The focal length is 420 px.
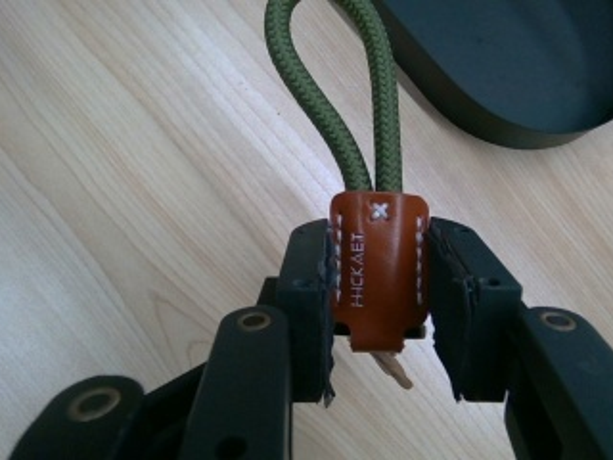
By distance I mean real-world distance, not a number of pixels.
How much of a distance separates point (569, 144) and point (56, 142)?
0.937 feet

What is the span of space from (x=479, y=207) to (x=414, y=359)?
92mm

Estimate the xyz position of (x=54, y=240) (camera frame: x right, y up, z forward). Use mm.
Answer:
(-124, -5, 218)

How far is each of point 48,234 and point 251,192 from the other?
101mm

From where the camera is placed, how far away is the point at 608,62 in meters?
0.241

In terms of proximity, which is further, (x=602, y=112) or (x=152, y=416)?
(x=602, y=112)

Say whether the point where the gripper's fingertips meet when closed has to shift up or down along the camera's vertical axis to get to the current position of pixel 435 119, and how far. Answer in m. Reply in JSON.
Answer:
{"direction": "up", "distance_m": 0.070}

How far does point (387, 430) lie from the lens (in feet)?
0.691

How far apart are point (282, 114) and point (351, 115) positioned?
0.126ft

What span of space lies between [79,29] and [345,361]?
226mm

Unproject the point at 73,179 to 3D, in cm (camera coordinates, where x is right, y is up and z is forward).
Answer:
(-11.8, 2.6, 22.2)

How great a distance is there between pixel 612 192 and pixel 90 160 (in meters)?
0.293

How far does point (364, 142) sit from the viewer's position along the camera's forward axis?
0.231 meters

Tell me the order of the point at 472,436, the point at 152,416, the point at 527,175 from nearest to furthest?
the point at 152,416 < the point at 472,436 < the point at 527,175

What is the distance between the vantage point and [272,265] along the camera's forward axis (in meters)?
0.220

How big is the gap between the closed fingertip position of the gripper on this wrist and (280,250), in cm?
11.5

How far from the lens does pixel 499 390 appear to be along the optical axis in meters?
0.076

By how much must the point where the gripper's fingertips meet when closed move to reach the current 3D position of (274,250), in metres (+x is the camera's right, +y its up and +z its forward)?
(-0.035, -0.004, 0.110)

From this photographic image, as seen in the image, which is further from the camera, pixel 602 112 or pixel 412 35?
pixel 602 112

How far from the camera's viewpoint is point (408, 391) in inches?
8.40

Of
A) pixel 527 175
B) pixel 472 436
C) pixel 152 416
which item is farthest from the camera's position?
pixel 527 175

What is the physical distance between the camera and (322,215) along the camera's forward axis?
224 mm

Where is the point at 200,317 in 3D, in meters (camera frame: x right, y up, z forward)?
(-0.053, -0.044, 0.215)

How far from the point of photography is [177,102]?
0.230 meters

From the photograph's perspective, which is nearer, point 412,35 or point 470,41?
point 412,35

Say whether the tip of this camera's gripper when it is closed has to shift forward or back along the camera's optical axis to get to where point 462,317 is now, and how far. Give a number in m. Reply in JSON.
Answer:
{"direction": "back", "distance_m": 0.036}

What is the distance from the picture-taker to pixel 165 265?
0.218 metres
